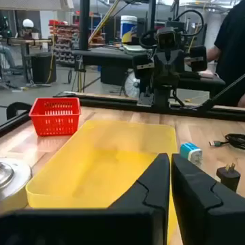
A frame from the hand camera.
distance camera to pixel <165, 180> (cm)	7
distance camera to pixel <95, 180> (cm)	39
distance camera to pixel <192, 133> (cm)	61
